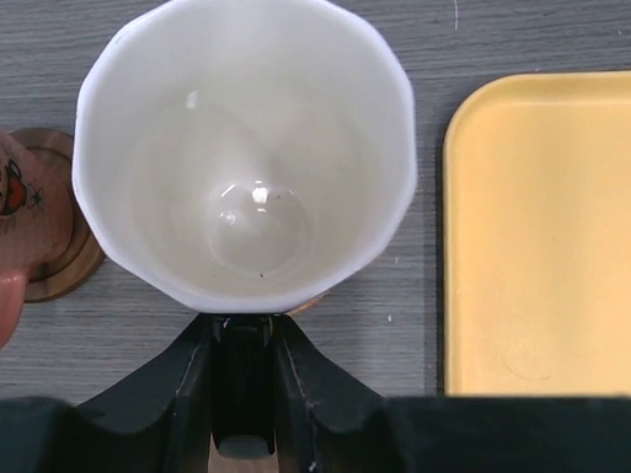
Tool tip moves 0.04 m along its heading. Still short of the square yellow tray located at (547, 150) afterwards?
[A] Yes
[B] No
[A] Yes

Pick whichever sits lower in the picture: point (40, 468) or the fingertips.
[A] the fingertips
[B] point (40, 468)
[B] point (40, 468)

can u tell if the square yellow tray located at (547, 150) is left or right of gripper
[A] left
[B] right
[B] right

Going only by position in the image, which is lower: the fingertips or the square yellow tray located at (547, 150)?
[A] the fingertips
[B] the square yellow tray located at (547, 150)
[A] the fingertips

